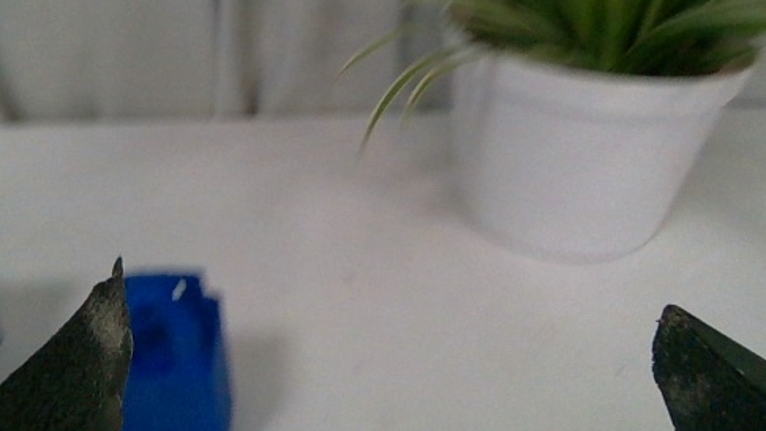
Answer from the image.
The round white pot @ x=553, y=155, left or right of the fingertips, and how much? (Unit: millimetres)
Roughly 120 mm to the right.
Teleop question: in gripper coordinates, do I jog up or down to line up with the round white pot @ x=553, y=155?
It's down.
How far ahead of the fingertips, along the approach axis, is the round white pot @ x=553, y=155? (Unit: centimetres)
24.1 cm along the approach axis.
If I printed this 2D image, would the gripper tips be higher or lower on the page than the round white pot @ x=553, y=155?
The gripper tips are lower in the 2D image.
